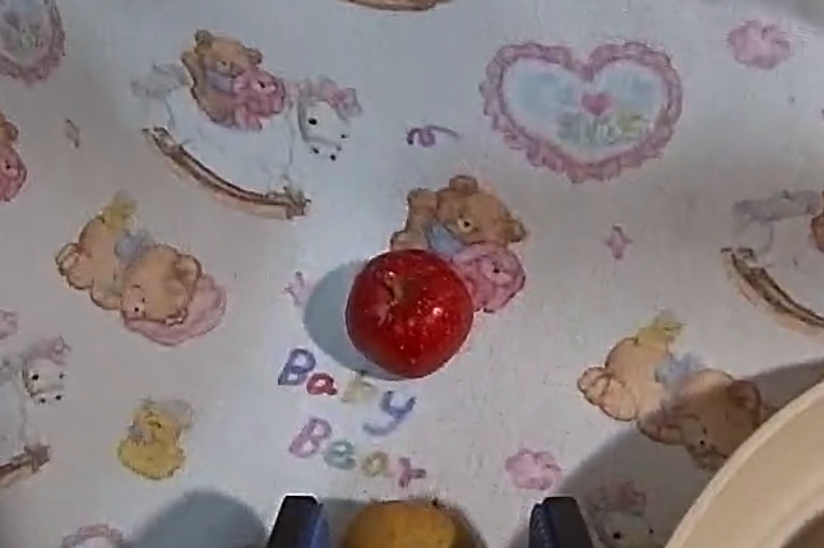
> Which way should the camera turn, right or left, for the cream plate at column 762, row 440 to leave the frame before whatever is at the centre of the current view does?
Left.
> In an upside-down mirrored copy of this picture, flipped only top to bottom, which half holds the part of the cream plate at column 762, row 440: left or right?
Right.
